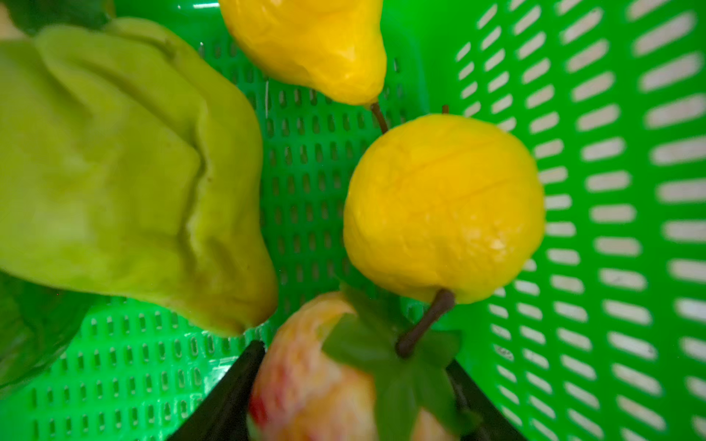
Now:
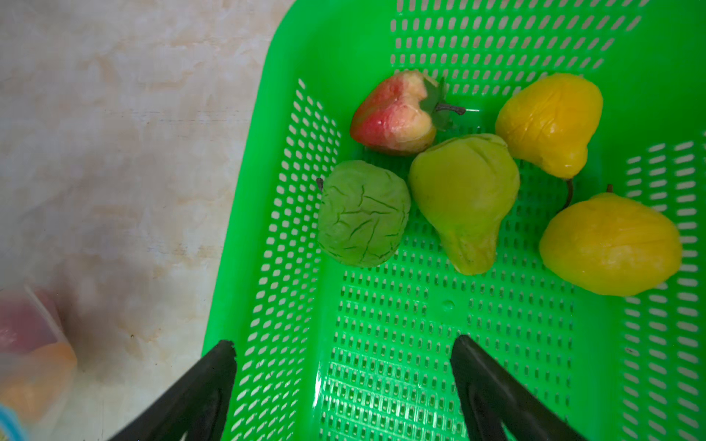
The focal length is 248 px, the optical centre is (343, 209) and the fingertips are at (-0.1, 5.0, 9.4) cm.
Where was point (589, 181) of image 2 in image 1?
[415, 104]
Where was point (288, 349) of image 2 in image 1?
out of view
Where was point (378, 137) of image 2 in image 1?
out of view
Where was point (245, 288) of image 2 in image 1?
out of view
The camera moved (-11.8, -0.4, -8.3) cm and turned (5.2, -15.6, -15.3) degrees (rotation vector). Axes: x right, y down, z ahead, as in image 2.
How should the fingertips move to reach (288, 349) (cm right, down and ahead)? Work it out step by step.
Match in image 1: out of view, so can't triangulate
Estimated depth ≈ 17.5 cm
Right of the camera ≈ -3.9 cm
Down from the camera ≈ 9.3 cm
From the fingertips = (right, down, depth) - fingertips = (-3.9, 9.3, 17.5) - (-0.1, 5.0, 9.4) = (-3.8, 4.3, 8.1) cm
Would the fingertips close on that exact spot? no
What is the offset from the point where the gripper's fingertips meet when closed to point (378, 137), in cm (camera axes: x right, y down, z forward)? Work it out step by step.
Match in image 1: out of view, so can't triangulate
Estimated depth ≈ 18.3 cm
Right of the camera ≈ 2.6 cm
Down from the camera ≈ -4.9 cm
From the fingertips = (right, down, depth) - fingertips = (2.6, -4.9, 18.3) - (-0.1, 5.0, 9.4) = (2.7, -9.9, 8.9) cm
Would the fingertips close on that exact spot? no
